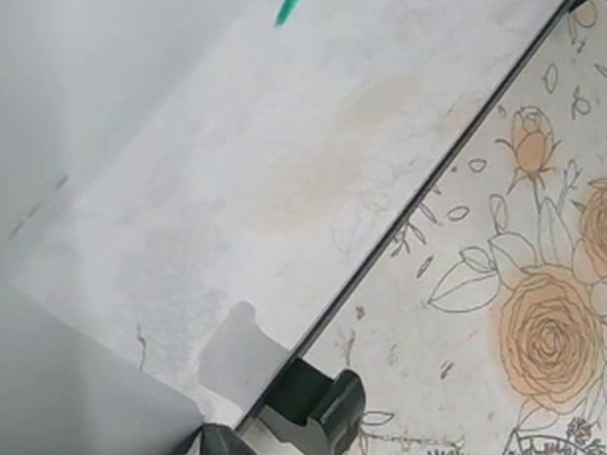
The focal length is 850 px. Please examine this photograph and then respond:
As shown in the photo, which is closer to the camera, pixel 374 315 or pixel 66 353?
pixel 66 353

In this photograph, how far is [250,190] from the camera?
101 millimetres

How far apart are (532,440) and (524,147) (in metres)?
0.082

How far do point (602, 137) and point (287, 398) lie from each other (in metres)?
0.143

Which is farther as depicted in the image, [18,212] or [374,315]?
[374,315]

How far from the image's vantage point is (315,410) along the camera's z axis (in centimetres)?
18.4

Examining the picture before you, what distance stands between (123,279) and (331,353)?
0.137 meters

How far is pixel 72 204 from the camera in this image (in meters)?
0.069

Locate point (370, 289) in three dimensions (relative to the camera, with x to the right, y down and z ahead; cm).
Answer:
(1.6, 1.6, 22.6)

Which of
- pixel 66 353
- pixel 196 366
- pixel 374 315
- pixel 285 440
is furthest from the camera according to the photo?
pixel 374 315

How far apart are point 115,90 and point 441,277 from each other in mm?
182

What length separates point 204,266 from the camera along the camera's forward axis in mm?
101

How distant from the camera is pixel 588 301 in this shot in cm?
26.8

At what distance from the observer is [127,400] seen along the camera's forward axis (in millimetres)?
102

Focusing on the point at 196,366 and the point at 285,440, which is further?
the point at 285,440

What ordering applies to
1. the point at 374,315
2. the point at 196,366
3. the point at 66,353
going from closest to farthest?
the point at 66,353 → the point at 196,366 → the point at 374,315

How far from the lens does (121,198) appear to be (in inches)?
2.96

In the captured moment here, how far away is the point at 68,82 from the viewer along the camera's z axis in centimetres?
6.0

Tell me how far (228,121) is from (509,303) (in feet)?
0.589

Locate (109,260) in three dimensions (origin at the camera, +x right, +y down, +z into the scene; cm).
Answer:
(-1.8, 0.3, 7.9)

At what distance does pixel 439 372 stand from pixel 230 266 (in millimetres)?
137

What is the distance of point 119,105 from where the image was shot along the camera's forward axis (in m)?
0.067

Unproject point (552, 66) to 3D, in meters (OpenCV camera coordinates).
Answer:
(0.069, -0.045, 0.272)
